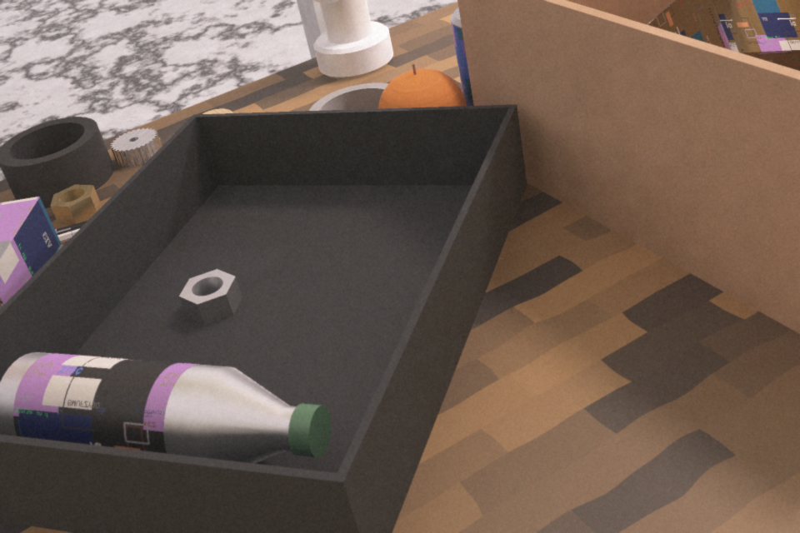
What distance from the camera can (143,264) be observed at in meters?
0.799

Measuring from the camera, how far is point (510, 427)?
579 millimetres

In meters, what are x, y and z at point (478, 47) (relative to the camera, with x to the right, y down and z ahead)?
(0.064, -0.179, 0.782)

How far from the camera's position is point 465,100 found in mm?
892

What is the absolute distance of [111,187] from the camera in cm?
95.1

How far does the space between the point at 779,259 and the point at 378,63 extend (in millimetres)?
584

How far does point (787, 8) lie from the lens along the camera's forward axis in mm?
788

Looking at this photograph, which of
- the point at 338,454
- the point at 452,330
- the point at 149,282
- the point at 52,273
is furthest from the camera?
the point at 149,282

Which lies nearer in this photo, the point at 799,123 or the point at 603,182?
the point at 799,123

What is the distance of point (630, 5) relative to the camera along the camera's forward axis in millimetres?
866

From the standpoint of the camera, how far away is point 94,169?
0.948m

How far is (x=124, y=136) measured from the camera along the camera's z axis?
1002 millimetres

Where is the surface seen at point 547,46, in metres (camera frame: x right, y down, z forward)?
(0.107, -0.161, 0.699)

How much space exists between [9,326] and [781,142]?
0.509 meters

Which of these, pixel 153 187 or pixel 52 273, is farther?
pixel 153 187

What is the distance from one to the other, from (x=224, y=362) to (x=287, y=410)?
0.139 meters

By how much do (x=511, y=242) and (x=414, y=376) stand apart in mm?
216
